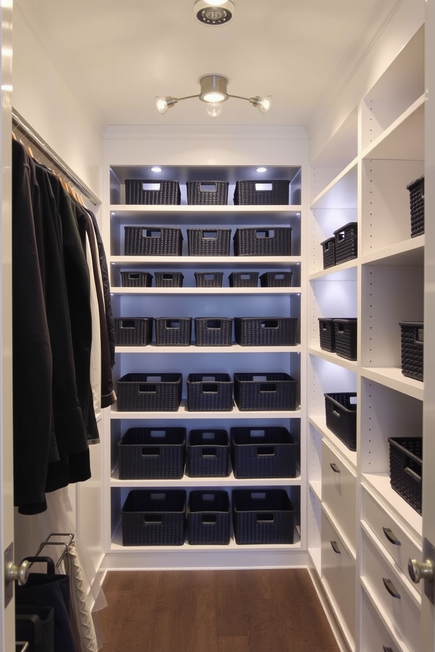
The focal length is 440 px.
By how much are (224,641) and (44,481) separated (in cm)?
144

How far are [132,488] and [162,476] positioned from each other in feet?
1.20

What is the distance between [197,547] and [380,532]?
4.26 ft

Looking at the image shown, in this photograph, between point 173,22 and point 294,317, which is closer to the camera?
point 173,22

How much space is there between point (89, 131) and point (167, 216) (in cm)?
63

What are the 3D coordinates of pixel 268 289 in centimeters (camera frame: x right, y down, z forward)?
(28, -20, 248)

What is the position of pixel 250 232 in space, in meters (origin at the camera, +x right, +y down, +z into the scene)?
(0.19, -0.53, 2.51)

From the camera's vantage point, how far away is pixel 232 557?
8.15ft

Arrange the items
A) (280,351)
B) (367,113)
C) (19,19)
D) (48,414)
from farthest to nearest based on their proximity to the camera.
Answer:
(280,351), (367,113), (19,19), (48,414)

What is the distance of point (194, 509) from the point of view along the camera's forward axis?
8.95ft

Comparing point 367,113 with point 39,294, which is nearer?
point 39,294

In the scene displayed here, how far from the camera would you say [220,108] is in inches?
78.0

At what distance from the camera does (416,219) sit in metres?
1.29

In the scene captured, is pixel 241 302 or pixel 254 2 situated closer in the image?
pixel 254 2

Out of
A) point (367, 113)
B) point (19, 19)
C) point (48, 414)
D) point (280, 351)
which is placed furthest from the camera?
point (280, 351)

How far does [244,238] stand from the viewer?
2510 millimetres

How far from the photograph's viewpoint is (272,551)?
8.16ft

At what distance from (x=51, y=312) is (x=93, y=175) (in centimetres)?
134

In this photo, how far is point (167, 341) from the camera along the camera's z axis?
2.51m

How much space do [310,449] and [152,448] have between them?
2.96 ft

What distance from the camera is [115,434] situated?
8.63 ft

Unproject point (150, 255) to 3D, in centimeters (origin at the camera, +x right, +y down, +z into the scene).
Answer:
(-39, -41, 253)

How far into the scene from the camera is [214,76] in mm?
1901
